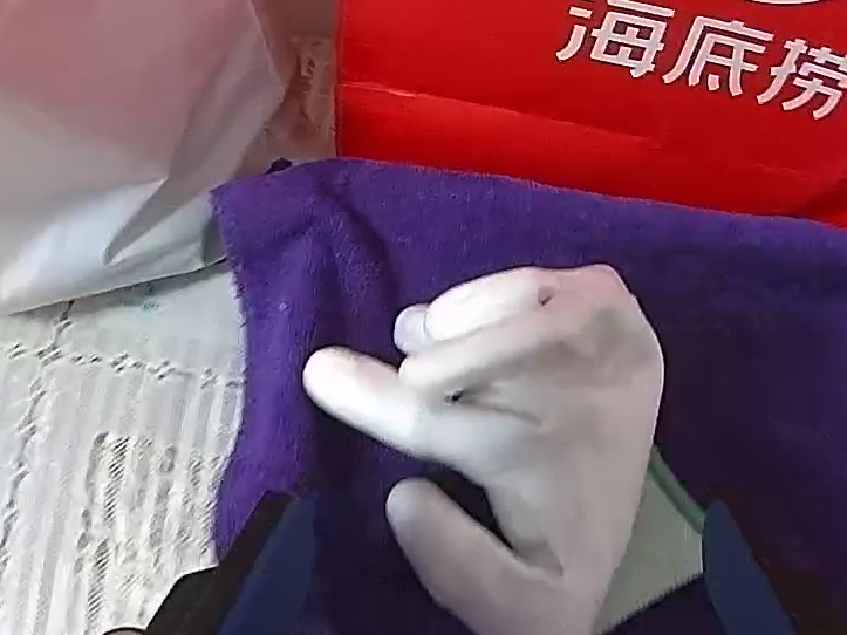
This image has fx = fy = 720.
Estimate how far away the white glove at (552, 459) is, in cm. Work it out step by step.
True size ~ 7.7 cm
Opposite edges: (403, 550), (660, 394)
Size in the image = sqrt((660 - 403)**2 + (550 - 394)**2) = 301 px
Distance = focal length * true size / size in the image = 720 * 7.7 / 301 = 18.4 cm
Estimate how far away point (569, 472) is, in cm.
17.2
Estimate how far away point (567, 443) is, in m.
0.173
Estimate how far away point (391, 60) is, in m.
0.209
